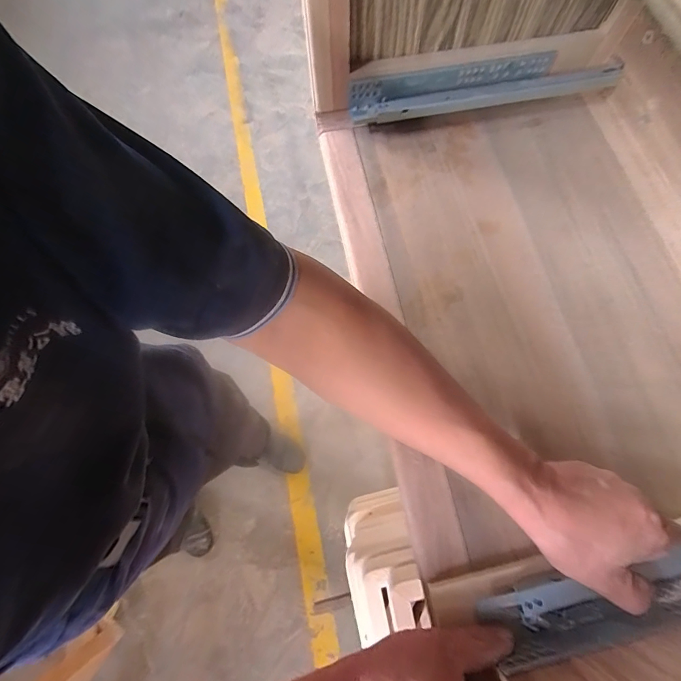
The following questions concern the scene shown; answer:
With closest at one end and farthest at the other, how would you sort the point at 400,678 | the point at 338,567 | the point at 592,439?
the point at 400,678 → the point at 592,439 → the point at 338,567

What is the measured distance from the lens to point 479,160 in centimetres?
46.5

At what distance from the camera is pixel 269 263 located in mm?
247

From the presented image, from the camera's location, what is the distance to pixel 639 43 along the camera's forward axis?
430 mm

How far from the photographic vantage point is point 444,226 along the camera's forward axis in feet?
1.454

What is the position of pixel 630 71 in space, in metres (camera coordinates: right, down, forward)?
(0.378, -0.350, 0.452)

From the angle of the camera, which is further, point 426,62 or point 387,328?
point 426,62

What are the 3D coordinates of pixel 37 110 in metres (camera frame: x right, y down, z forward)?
(-0.133, -0.101, 0.165)

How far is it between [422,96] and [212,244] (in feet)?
1.284

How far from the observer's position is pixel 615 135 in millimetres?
490

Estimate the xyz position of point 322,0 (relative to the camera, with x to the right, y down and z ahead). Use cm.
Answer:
(-1.7, -33.4, 34.9)

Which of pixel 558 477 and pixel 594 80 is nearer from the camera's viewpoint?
pixel 558 477

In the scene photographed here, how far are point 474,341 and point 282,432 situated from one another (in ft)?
3.601

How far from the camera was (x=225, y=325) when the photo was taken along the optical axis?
248mm

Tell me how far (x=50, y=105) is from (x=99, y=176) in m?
0.033

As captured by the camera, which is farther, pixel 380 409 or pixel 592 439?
pixel 592 439

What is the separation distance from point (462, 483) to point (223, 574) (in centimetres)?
120.9

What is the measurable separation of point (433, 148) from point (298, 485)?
3.751 ft

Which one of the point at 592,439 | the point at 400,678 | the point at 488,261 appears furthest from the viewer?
the point at 488,261

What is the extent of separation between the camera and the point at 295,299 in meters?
0.267

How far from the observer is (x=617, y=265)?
1.395ft

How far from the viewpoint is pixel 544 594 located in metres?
0.308

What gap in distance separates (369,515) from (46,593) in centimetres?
71.9
